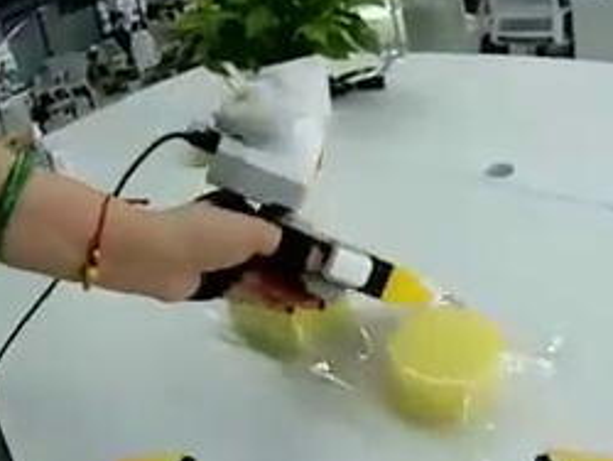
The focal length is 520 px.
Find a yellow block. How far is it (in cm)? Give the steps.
Location: (440, 356)
Opposite edges: (388, 364), (501, 364)
Apparent size = 501 - 388 = 113 px
True size ~ 7.3 cm
Distance = focal length * true size / apparent size = 520 * 7.3 / 113 = 33.6 cm
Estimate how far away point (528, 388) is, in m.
0.328
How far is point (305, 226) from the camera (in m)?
0.330
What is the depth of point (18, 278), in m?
0.633
